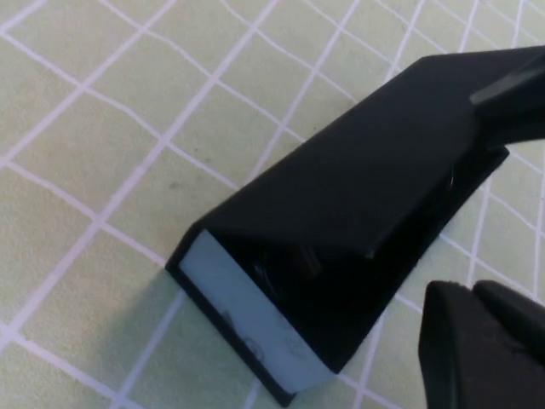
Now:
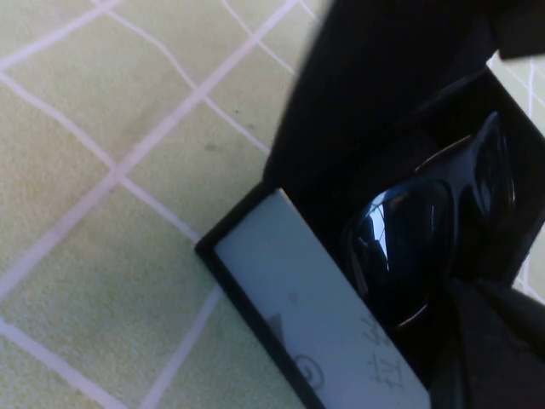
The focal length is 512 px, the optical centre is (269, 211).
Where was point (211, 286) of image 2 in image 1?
[175, 295]
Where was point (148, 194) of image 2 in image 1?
[123, 234]
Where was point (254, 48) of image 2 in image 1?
[213, 88]
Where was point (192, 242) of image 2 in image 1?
[159, 264]
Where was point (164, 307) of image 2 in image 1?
[137, 316]
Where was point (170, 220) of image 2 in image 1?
[141, 250]
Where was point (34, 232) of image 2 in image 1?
[40, 276]
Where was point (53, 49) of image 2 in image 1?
[45, 134]
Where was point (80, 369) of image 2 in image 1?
[78, 366]
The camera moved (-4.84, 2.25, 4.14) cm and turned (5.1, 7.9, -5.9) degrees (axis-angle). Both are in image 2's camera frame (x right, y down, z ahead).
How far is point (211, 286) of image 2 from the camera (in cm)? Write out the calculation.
In image 1: (175, 295)
Lens distortion: small
Corrected for the turn = (175, 295) rotated by (-5.1, -7.9, 5.9) degrees = (86, 332)
Disparity in x = 86 − 211 = -125 px
Pixels from centre = 86 − 269 = -183 px
Depth = (focal length × move right − pixels from centre × move ahead) / disparity = (512 × (-4.84) − (-183) × 4.14) / (-125) = (-2478.08 − (-757.62)) / (-125) = -1720.46 / (-125) = 13.8 cm
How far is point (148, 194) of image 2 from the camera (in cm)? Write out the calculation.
In image 1: (123, 234)
Lens distortion: small
Corrected for the turn = (123, 234) rotated by (-5.1, -7.9, 5.9) degrees = (38, 262)
Disparity in x = 38 − 148 = -110 px
Pixels from centre = 38 − 269 = -231 px
Depth = (focal length × move right − pixels from centre × move ahead) / disparity = (512 × (-4.84) − (-231) × 4.14) / (-110) = (-2478.08 − (-956.34)) / (-110) = -1521.74 / (-110) = 13.8 cm
